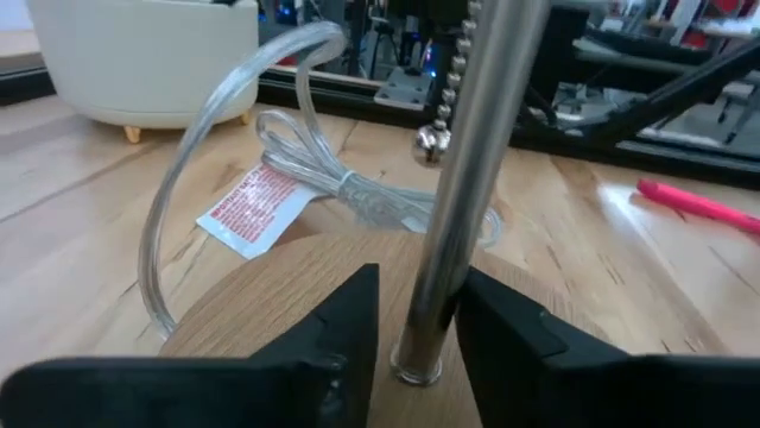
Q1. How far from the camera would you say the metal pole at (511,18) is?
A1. 65 millimetres

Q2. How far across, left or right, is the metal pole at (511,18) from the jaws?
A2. right by 12 millimetres

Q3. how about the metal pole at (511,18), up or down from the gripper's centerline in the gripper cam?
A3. up

